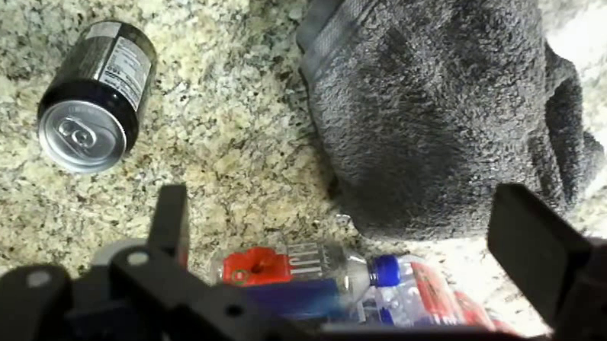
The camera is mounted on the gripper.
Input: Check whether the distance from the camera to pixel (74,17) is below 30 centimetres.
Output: Nope.
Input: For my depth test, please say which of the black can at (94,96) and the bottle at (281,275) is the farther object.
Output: The bottle.
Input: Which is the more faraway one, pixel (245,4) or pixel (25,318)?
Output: Pixel (245,4).
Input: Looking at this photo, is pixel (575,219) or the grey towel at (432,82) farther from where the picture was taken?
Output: Pixel (575,219).
